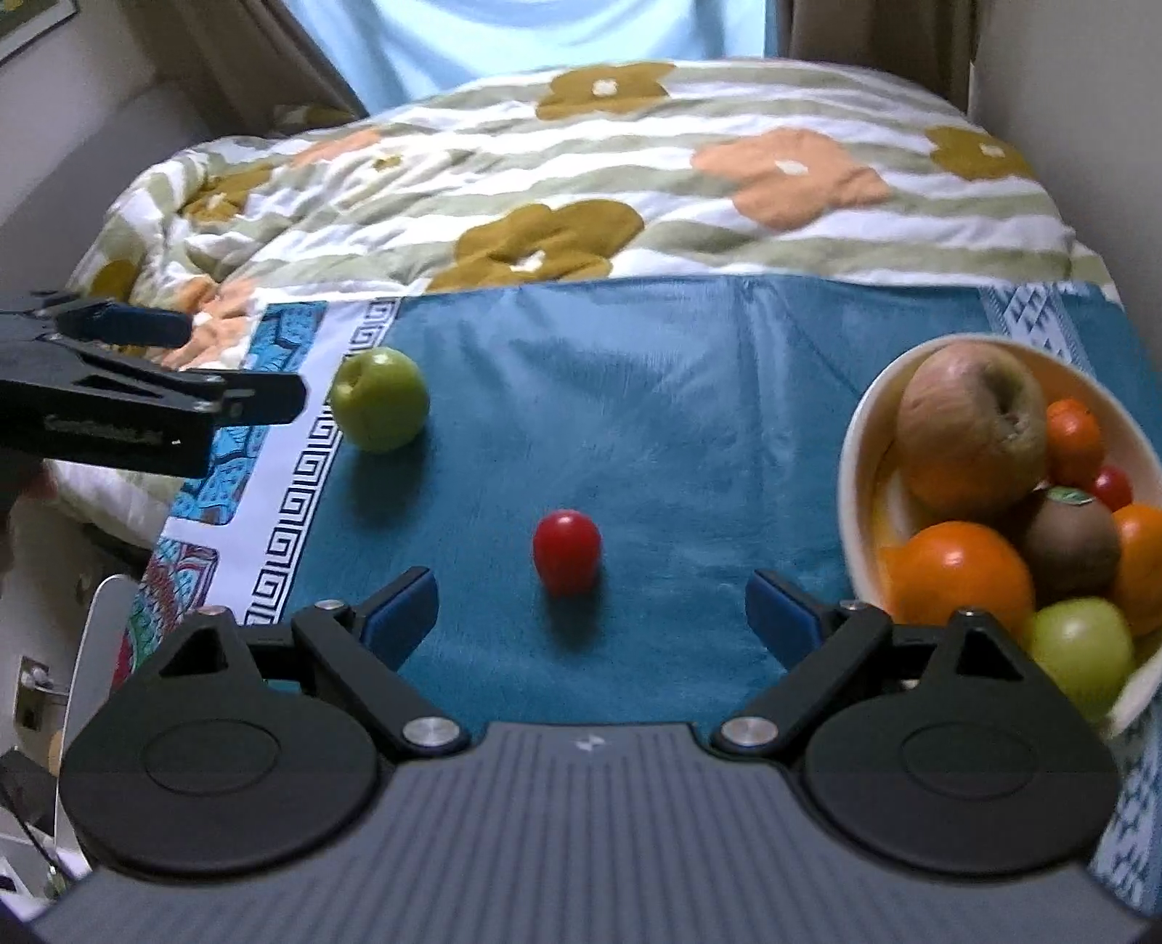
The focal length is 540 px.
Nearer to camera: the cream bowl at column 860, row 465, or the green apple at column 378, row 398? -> the cream bowl
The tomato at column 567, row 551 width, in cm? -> 2.8 centimetres
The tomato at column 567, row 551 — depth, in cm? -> 21.0 centimetres
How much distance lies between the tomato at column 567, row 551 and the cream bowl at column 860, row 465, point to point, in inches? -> 4.9 inches
